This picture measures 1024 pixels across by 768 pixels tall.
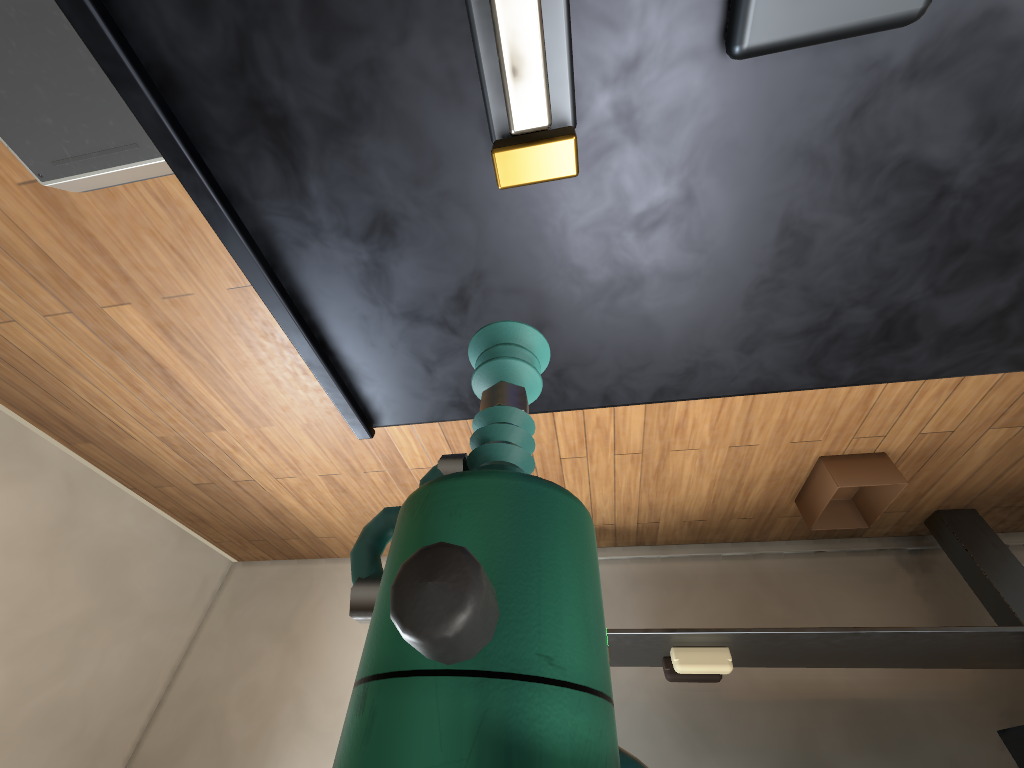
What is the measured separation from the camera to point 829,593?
2461 millimetres

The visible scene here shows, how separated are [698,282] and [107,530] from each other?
3490 mm

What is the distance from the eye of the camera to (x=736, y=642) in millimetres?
1828

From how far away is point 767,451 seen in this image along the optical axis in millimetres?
2057

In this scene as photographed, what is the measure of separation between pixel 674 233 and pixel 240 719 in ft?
11.715

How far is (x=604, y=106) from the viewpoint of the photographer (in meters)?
0.370

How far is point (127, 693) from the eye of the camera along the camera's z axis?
8.229 feet

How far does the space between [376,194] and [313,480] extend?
7.773 feet

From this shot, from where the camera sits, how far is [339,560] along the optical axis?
10.424ft

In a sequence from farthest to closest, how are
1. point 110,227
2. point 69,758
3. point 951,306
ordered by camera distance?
point 69,758 → point 110,227 → point 951,306

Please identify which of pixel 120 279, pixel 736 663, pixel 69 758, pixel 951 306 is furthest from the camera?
pixel 69 758

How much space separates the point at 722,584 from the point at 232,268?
3.087 m

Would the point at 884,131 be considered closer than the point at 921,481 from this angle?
Yes

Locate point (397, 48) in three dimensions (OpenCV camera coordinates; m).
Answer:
(-0.097, -0.284, 0.347)

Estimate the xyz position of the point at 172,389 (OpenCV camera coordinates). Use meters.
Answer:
(-1.588, 0.026, 1.918)

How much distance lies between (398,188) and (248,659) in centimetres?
354.1

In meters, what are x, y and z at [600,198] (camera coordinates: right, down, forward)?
(0.092, -0.192, 0.426)

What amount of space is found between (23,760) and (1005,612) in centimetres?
491.0

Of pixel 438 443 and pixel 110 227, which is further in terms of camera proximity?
pixel 438 443

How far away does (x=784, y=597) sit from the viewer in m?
2.487

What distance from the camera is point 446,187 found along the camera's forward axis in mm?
424

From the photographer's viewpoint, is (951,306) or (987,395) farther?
(987,395)

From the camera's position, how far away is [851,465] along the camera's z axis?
6.558 feet
